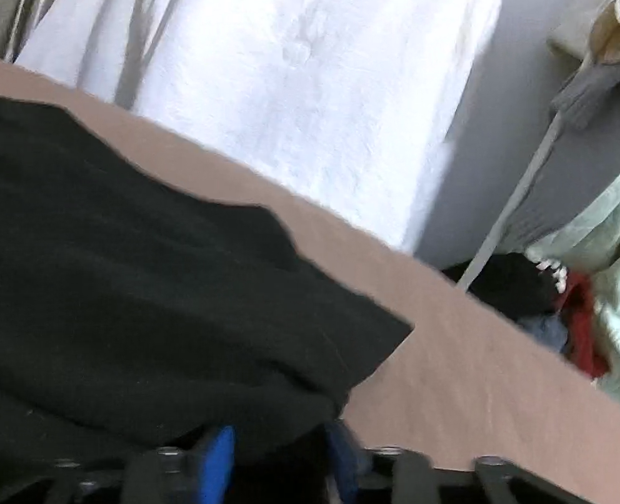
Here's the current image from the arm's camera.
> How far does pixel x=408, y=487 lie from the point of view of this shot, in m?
0.076 metres
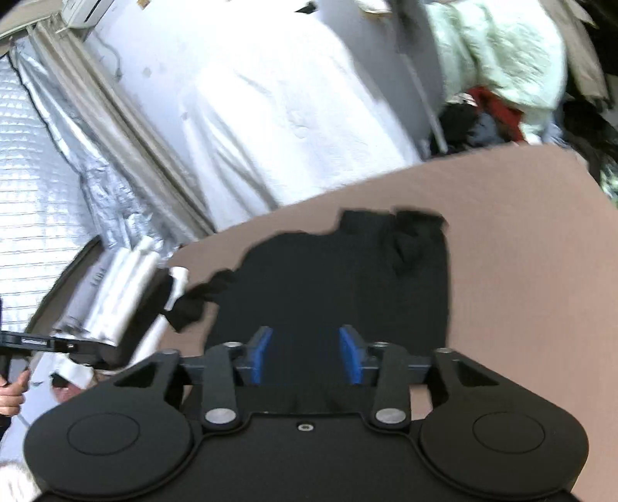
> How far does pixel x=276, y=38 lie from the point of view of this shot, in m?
0.699 metres
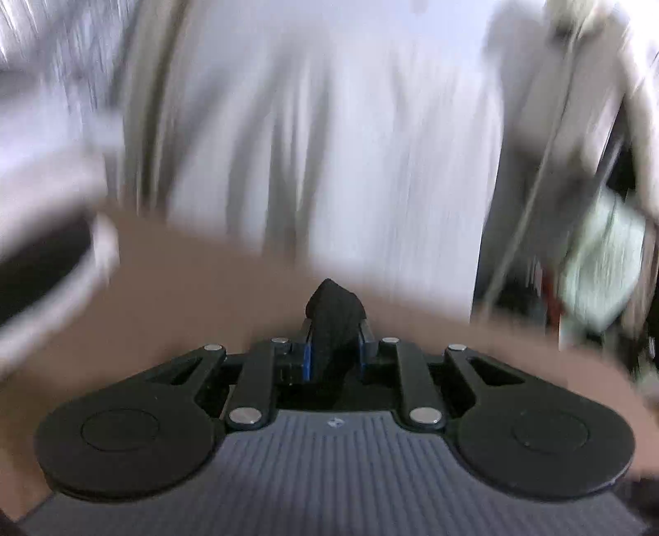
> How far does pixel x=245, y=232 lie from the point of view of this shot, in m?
0.754 metres
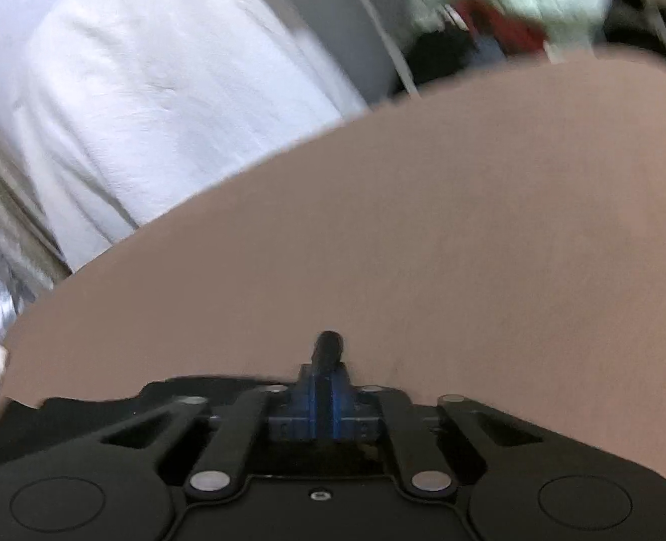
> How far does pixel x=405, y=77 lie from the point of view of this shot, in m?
0.726 metres
